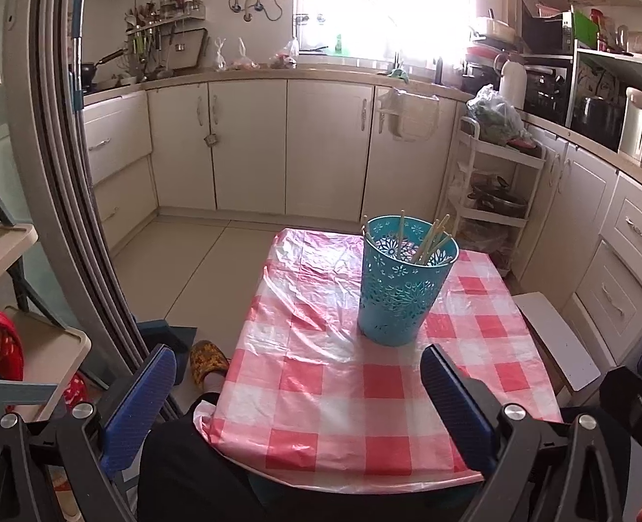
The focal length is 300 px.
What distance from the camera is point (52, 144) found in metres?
0.238

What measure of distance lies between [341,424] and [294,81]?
1248mm

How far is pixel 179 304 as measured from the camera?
1.042 m

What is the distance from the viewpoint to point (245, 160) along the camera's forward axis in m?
1.346

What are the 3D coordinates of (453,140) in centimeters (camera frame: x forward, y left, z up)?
(117.8, -59.4, 52.6)

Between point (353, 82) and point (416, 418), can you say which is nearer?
point (416, 418)

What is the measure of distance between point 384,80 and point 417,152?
1.144 feet

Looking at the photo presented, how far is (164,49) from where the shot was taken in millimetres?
1322

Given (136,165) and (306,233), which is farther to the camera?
(136,165)

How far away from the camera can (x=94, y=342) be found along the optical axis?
407mm

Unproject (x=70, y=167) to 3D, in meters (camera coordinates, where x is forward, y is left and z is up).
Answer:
(0.287, 0.331, 0.126)

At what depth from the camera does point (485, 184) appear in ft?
3.869

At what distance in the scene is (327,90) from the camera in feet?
3.713

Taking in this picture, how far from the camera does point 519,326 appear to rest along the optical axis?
47.0 cm

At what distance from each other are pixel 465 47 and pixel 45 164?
5.820 ft

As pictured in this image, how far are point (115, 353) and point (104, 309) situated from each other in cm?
8.5

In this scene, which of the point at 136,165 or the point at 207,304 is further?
the point at 136,165
